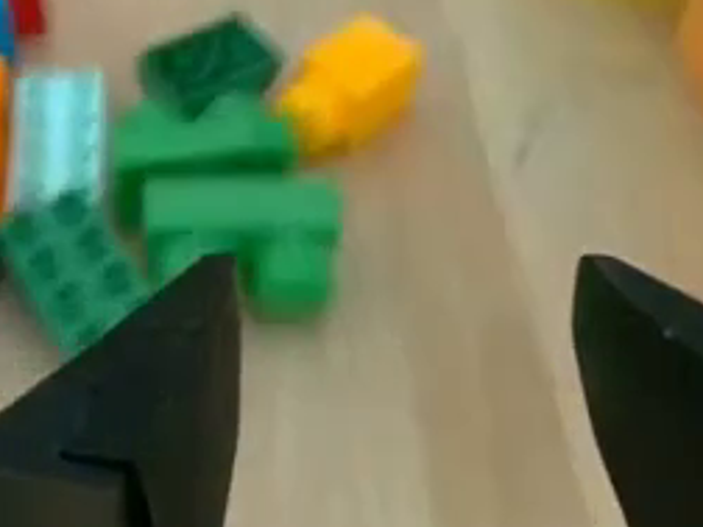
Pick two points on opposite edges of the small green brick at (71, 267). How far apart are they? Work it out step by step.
Real size ~ 3.2 cm
Edge pixels: (24, 297), (116, 239)
Size in pixels = sqrt((116 - 24)**2 + (297 - 239)**2) = 109 px
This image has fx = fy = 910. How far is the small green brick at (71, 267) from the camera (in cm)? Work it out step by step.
Depth = focal length * real size / size in pixels = 910 * 3.2 / 109 = 26.7 cm
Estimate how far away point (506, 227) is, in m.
0.339
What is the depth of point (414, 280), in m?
0.317
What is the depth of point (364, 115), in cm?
34.5
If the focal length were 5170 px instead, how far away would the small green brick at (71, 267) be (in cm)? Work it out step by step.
Depth = focal length * real size / size in pixels = 5170 * 3.2 / 109 = 151.8 cm
